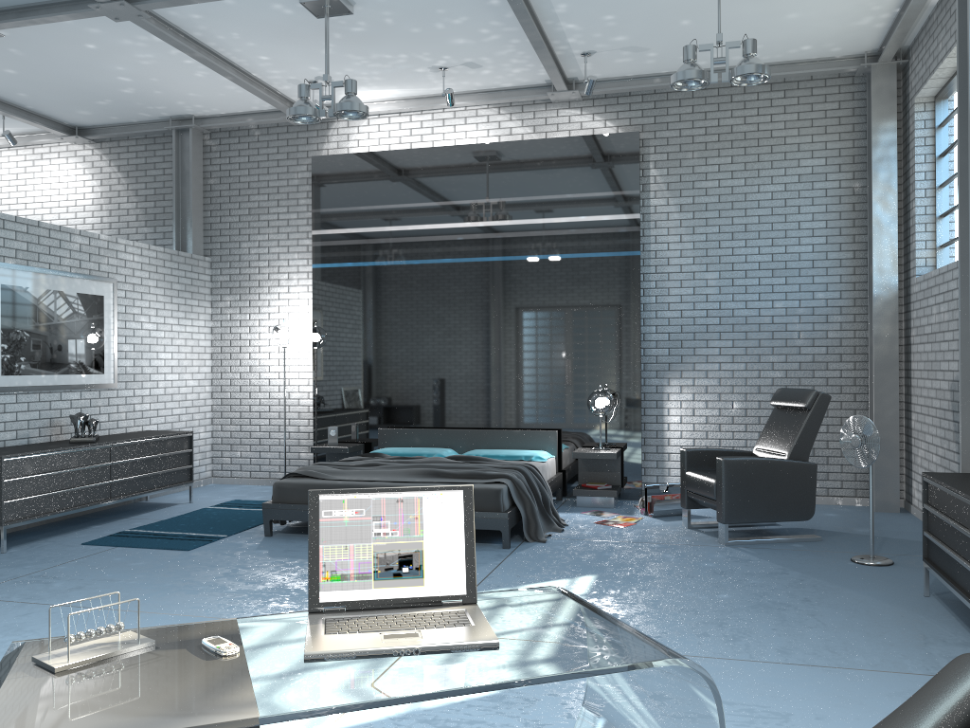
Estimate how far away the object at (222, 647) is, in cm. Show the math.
Edges: (202, 638), (238, 655)
Physical size ~ 8.0 cm
Size in pixels = sqrt((238 - 202)**2 + (655 - 638)**2) = 40 px
Focal length ~ 840 px
Depth = focal length * physical size / size in pixels = 840 * 8.0 / 40 = 168.0 cm
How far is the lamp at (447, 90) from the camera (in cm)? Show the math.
Edges: (445, 65), (448, 107)
Physical size ~ 38.4 cm
Size in pixels = sqrt((448 - 445)**2 + (107 - 65)**2) = 42 px
Depth = focal length * physical size / size in pixels = 840 * 38.4 / 42 = 768.0 cm
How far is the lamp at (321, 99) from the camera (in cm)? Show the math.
Edges: (318, 77), (328, 116)
Physical size ~ 38.5 cm
Size in pixels = sqrt((328 - 318)**2 + (116 - 77)**2) = 40 px
Depth = focal length * physical size / size in pixels = 840 * 38.5 / 40 = 808.5 cm
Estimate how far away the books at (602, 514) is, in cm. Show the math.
Edges: (584, 511), (618, 515)
Physical size ~ 29.6 cm
Size in pixels = sqrt((618 - 584)**2 + (515 - 511)**2) = 34 px
Depth = focal length * physical size / size in pixels = 840 * 29.6 / 34 = 731.3 cm
